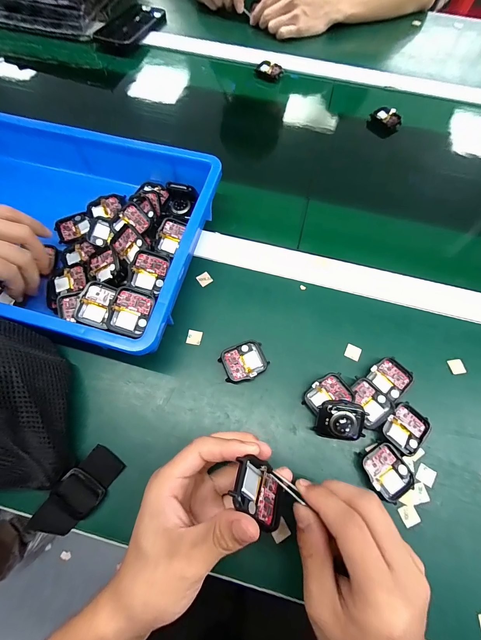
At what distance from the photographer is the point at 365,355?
317 millimetres

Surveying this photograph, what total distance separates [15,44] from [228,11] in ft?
1.460

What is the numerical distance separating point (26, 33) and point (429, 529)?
1.011 metres

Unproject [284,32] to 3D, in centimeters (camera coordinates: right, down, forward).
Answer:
(8.6, -56.2, 56.1)

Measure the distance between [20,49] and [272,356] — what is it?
0.834 meters

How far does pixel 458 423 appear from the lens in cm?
29.9

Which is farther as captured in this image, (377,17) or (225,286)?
(377,17)

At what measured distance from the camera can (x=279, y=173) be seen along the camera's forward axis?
41.35 inches

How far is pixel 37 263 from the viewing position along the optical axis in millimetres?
305

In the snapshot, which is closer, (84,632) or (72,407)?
(84,632)

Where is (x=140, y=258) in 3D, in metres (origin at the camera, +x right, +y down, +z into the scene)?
(-0.100, -0.061, 0.289)

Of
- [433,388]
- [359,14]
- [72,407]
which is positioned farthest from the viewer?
[359,14]

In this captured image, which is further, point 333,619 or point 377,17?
point 377,17

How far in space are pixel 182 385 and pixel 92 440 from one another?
0.097 m

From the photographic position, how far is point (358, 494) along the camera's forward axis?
0.201 m

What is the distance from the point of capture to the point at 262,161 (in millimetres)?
1031

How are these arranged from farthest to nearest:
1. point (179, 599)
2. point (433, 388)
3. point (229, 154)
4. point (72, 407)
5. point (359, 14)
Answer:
1. point (229, 154)
2. point (359, 14)
3. point (433, 388)
4. point (72, 407)
5. point (179, 599)

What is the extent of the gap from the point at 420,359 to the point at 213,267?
26.0cm

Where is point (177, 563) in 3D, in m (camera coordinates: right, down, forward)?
(-0.040, 0.154, 0.182)

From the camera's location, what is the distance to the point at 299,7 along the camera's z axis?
53.8cm

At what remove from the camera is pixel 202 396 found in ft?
0.974

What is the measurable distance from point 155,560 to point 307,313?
0.260 meters

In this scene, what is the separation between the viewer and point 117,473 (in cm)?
26.8
